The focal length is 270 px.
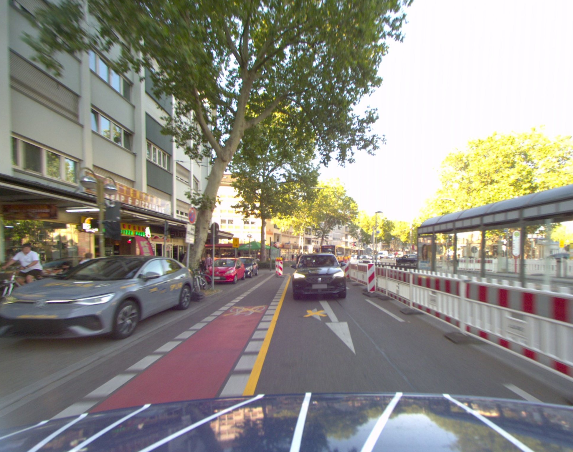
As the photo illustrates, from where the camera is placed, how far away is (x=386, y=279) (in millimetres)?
8551

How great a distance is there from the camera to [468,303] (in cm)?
396

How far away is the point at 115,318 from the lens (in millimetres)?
4970

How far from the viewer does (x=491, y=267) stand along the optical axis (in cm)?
1759

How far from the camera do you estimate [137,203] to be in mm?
13425

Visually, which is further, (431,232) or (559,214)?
(431,232)

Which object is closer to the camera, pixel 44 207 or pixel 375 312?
pixel 375 312

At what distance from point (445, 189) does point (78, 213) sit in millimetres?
51622

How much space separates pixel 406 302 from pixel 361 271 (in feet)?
17.8

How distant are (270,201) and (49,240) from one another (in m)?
21.3

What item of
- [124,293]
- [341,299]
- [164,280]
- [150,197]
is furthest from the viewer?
[150,197]

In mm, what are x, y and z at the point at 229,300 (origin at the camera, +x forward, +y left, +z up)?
(10314, 2149, -2929)

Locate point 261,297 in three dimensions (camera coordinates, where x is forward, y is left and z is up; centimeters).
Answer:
(1069, 97, -292)

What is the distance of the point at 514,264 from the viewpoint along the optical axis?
58.6 feet

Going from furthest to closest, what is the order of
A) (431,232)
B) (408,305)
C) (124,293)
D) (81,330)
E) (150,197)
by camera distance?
(150,197), (431,232), (408,305), (124,293), (81,330)

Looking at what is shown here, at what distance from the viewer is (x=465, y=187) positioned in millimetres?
41308

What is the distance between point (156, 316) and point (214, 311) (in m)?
2.18

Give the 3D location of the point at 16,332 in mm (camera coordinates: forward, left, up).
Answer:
(4432, 4228, -1713)

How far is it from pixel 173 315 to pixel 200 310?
0.91 metres

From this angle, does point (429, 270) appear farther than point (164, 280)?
Yes

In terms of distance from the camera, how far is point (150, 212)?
14.4 metres

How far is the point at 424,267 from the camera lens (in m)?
10.9

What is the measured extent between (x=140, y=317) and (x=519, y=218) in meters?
9.22
